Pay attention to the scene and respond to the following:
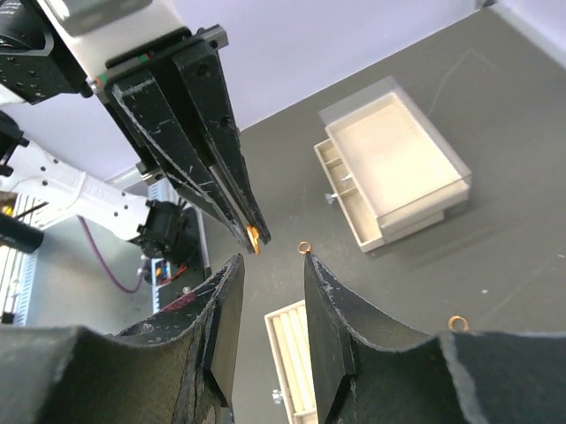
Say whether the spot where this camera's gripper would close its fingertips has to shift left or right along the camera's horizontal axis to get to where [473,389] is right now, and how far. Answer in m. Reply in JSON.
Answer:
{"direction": "right", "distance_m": 0.021}

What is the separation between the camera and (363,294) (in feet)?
1.730

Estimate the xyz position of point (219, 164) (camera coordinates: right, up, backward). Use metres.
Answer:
(-0.039, 0.031, -0.212)

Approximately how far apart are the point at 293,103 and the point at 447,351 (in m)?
0.790

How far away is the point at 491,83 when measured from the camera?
615 mm

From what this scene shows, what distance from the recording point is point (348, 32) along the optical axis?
727 millimetres

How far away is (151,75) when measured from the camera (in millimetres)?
173

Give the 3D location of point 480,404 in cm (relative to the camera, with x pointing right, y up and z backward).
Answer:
(1.8, -1.7, -3.0)

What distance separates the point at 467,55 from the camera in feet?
2.180

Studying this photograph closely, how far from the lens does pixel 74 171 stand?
1.628 feet

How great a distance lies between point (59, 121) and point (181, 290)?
0.455 meters

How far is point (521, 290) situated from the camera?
453mm

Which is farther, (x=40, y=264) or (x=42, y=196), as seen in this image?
(x=40, y=264)

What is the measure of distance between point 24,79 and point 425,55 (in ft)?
2.287

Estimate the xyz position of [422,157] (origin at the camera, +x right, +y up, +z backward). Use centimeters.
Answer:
(21.8, 9.0, -54.1)

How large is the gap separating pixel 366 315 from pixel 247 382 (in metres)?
0.510

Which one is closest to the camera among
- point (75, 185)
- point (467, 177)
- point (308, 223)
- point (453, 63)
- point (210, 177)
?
point (210, 177)

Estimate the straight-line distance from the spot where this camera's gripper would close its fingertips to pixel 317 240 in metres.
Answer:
0.454

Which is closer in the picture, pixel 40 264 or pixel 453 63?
pixel 453 63

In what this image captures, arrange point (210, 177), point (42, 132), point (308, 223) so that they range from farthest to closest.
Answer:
1. point (42, 132)
2. point (308, 223)
3. point (210, 177)

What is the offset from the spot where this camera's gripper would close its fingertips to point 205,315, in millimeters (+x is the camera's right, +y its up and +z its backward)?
(-15, -4, 66)

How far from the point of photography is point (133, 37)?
0.175 metres

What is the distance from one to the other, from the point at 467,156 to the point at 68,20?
576 mm

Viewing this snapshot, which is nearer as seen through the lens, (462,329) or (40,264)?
(462,329)

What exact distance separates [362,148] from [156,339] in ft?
1.869

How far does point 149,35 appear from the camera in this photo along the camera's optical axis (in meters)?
0.177

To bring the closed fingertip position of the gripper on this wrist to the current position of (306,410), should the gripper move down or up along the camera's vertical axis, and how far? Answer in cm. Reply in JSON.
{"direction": "down", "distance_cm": 24.7}
